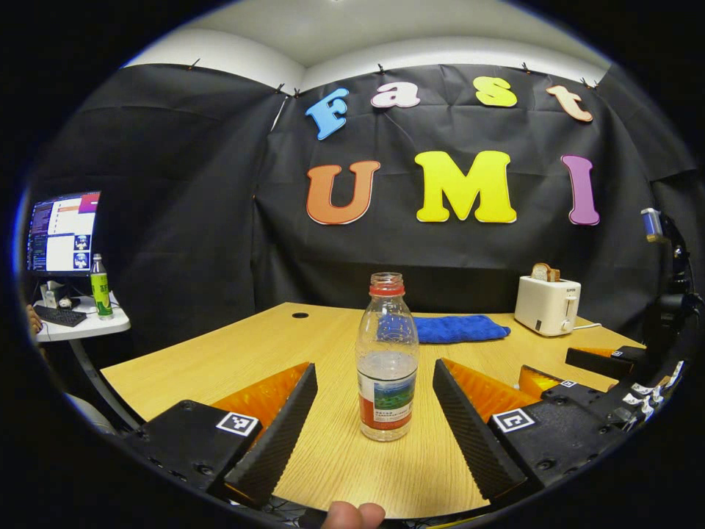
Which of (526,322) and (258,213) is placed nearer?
(526,322)

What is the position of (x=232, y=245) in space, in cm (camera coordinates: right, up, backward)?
(-45.2, 8.3, -78.7)

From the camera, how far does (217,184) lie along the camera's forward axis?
71.1cm

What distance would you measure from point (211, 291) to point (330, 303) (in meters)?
0.440

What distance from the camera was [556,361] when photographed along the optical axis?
0.917 ft

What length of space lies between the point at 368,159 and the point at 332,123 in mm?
314

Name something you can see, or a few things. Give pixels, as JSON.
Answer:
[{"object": "water bottle", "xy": [387, 358]}]

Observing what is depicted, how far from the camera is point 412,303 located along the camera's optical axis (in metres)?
0.710

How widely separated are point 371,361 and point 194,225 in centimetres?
78.8

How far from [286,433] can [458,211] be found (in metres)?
0.730

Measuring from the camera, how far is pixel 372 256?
2.431ft

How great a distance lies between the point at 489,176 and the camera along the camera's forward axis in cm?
60.5

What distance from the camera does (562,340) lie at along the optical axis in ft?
1.152

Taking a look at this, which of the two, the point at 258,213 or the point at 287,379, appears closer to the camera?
the point at 287,379

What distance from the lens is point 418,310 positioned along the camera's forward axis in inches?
27.85

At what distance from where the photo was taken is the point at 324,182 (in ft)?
2.717

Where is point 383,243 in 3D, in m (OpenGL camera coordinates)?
(0.099, 0.076, -0.732)

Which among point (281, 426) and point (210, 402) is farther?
point (210, 402)
